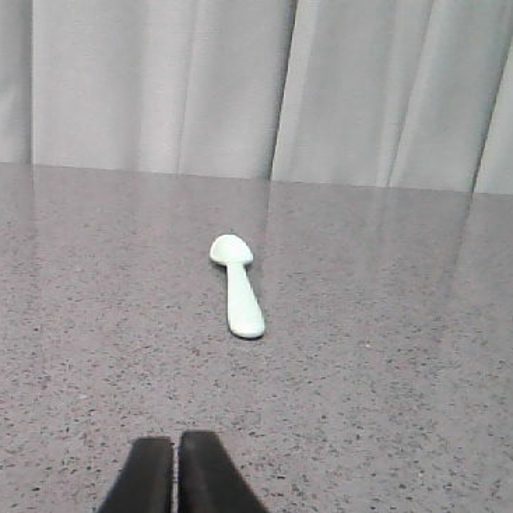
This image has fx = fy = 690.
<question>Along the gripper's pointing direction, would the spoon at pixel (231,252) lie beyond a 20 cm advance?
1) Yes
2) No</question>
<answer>1) Yes</answer>
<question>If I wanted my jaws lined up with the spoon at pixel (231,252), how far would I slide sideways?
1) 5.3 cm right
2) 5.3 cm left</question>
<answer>1) 5.3 cm right</answer>
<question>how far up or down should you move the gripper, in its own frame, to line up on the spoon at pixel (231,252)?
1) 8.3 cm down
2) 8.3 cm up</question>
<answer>1) 8.3 cm down</answer>
